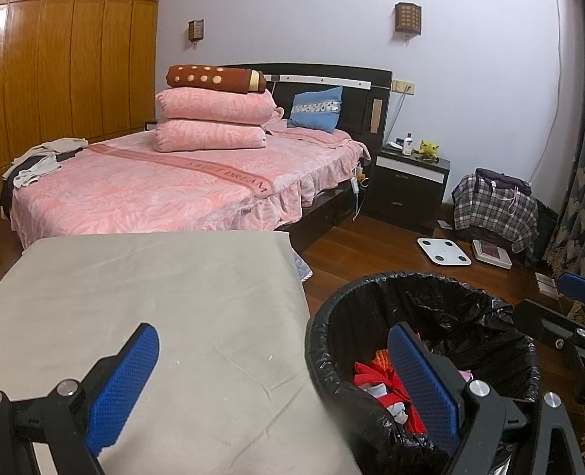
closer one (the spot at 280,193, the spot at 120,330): the spot at 120,330
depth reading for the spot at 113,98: 106.5 inches
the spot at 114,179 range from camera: 39.9 inches
